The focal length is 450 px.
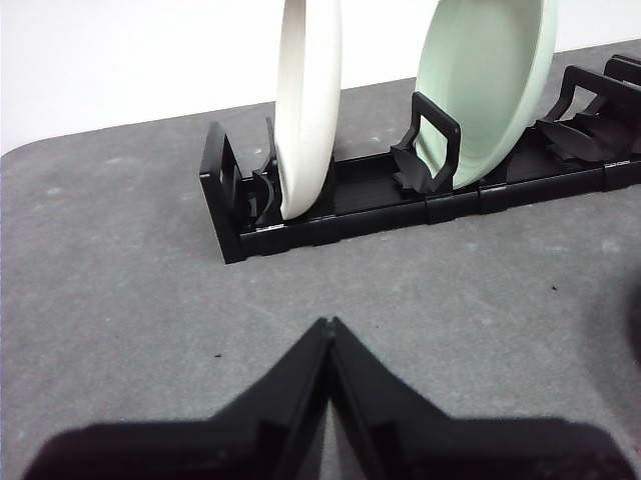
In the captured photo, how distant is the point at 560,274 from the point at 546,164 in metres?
0.164

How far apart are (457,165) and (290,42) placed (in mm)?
185

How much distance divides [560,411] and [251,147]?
1.492 feet

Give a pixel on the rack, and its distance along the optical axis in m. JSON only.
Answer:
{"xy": [331, 204], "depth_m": 0.387}

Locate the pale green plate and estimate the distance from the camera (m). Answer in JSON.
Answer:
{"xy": [485, 85], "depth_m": 0.382}

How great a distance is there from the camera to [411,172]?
1.355 feet

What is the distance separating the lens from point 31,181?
0.560 metres

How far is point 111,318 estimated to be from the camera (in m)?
0.325

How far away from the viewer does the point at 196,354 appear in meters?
0.287

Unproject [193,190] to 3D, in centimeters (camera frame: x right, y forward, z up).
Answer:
(-14.3, 48.5, 5.4)

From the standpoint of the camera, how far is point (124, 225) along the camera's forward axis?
43.7 cm

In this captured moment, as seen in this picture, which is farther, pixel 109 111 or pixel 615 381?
pixel 109 111

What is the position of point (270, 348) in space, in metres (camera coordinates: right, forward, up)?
(-0.036, 0.284, -0.067)

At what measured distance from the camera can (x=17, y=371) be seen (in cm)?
29.3

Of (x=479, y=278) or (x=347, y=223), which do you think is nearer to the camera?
(x=479, y=278)

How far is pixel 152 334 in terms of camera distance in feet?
1.005

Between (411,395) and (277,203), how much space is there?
12.00 inches

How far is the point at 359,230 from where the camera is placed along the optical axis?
372 millimetres

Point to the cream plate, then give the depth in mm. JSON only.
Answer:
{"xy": [307, 99], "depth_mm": 270}
